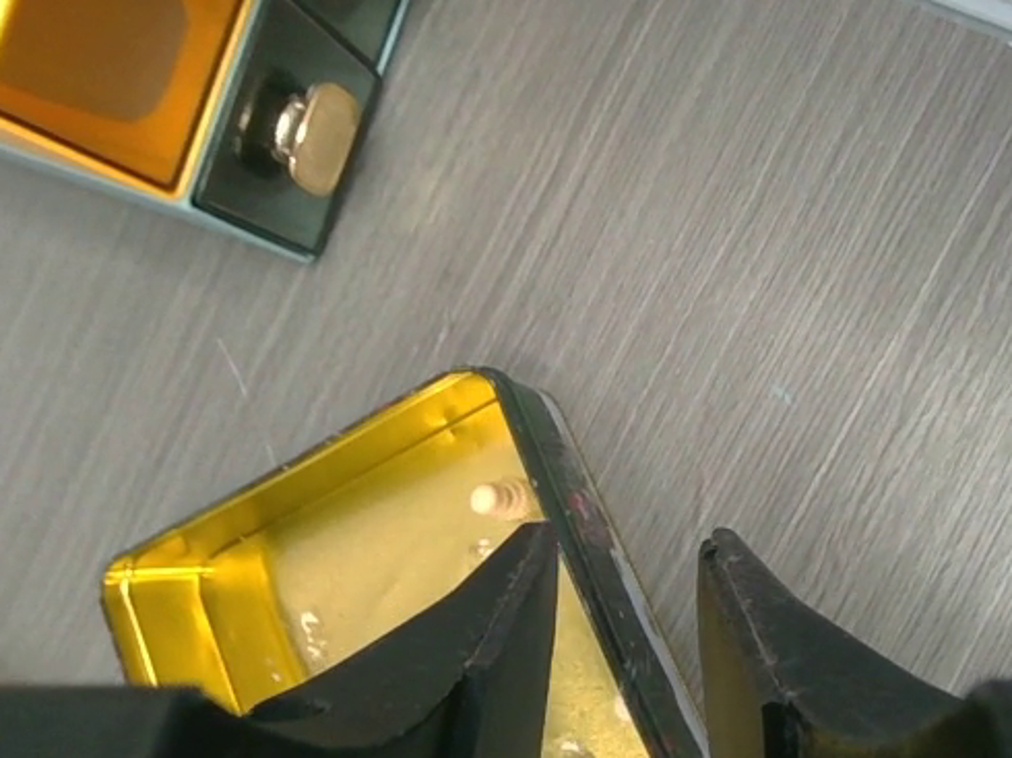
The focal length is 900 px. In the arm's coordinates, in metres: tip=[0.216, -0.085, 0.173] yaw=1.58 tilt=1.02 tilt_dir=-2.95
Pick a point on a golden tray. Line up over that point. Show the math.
Golden tray: pixel (253, 595)
Spot straight below the gripper: (765, 546)
Offset right in the image ~ -0.203 m
Offset up in the image ~ -0.019 m
Image right, in the arm's axes = (cos(yaw), sin(yaw)) = (cos(1.58), sin(1.58)) = (-0.009, 1.000)
Image up, in the arm's axes = (-sin(yaw), cos(yaw)) = (-1.000, -0.009)
Move = offset right * image right + offset up * image up = -0.203 * (-0.009, 1.000) + (-0.019) * (-1.000, -0.009) = (0.021, -0.203) m
Target = tip + move = (0.216, -0.085) + (0.021, -0.203) = (0.237, -0.288) m
Length of the move = sqrt(0.021**2 + (-0.203)**2) = 0.204 m
Lined up to begin with (within 0.02 m)? 0.204 >= 0.02, so no
